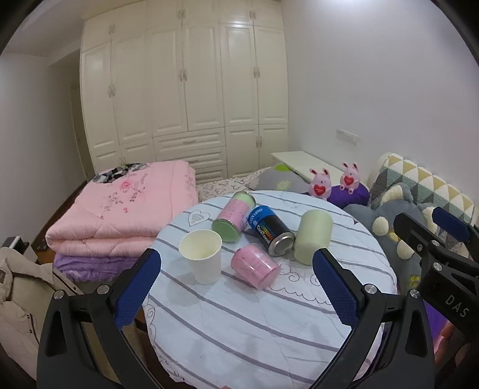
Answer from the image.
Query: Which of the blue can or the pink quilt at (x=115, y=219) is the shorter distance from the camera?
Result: The closer one is the blue can.
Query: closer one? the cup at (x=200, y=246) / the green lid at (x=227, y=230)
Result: The cup is in front.
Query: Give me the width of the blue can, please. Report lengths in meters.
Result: Something like 0.057 m.
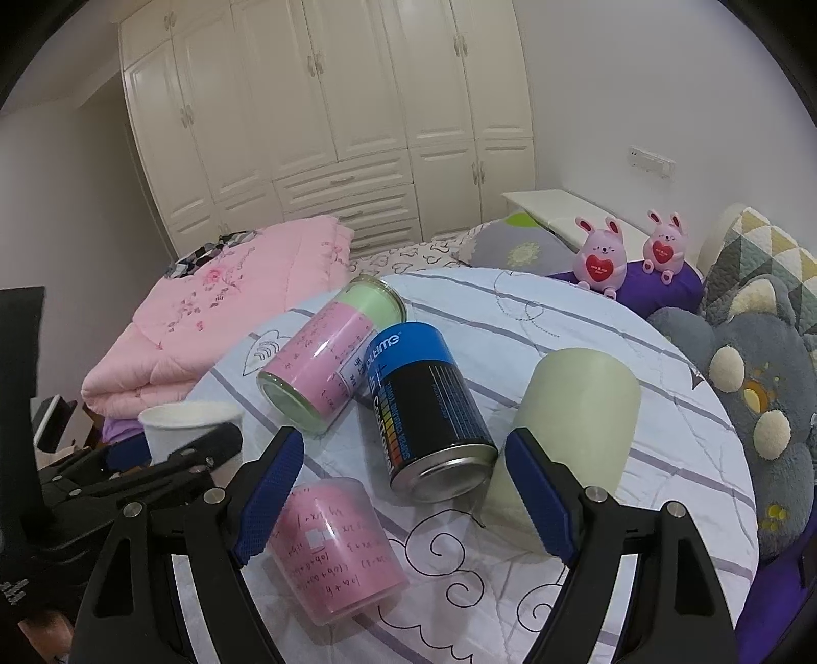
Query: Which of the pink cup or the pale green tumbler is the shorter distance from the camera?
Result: The closer one is the pink cup.
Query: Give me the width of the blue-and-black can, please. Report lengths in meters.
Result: Something like 0.058 m.
